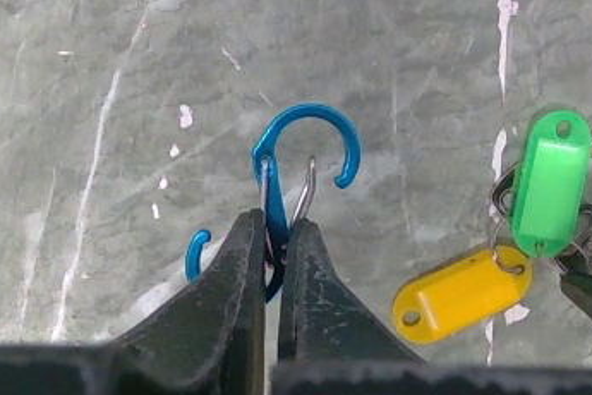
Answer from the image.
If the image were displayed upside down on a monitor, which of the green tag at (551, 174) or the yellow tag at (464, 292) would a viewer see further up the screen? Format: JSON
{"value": "the yellow tag"}
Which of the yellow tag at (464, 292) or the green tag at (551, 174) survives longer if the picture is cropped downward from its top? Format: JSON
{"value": "the yellow tag"}
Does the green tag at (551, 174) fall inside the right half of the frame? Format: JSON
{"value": "yes"}
